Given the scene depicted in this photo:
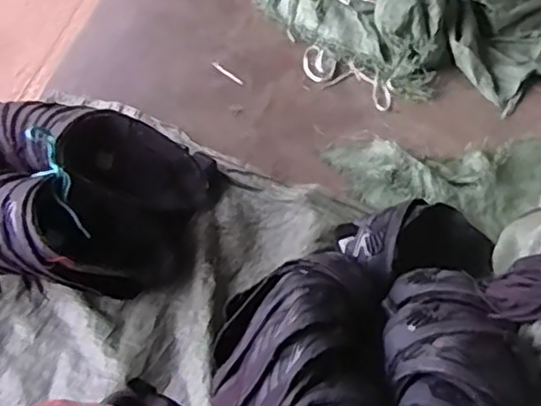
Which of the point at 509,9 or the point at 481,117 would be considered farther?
the point at 509,9

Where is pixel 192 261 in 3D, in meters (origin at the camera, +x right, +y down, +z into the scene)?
(-0.129, 0.096, 1.081)

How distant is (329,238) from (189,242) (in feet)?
0.791

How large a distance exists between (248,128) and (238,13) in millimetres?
464

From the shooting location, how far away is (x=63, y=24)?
1.701 metres

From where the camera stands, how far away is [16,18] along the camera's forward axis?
1773 millimetres

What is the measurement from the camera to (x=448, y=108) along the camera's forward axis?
141.9 centimetres

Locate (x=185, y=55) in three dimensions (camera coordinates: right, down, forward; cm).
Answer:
(-20.4, -35.5, 155.2)

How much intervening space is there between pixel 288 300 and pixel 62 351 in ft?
1.227

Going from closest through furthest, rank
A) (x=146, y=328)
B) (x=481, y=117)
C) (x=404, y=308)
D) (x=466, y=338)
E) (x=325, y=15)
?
(x=466, y=338) → (x=404, y=308) → (x=146, y=328) → (x=481, y=117) → (x=325, y=15)

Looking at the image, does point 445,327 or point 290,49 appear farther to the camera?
point 290,49

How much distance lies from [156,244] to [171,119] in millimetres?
421

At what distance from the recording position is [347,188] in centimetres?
124.3

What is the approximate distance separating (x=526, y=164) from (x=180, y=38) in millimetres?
860

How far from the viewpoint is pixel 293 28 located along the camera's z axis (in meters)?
1.610

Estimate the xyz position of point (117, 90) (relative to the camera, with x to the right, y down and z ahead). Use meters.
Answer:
(-0.346, -0.256, 1.476)

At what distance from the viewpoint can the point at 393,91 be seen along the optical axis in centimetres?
145.3

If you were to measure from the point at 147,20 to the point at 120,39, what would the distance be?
92 mm

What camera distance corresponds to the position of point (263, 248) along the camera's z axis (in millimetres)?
1146

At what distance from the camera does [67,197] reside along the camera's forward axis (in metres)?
1.008

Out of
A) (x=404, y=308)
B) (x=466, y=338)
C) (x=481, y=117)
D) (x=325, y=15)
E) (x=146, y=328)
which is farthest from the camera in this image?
(x=325, y=15)

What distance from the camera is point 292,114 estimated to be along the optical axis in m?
1.399

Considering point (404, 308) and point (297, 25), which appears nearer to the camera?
point (404, 308)
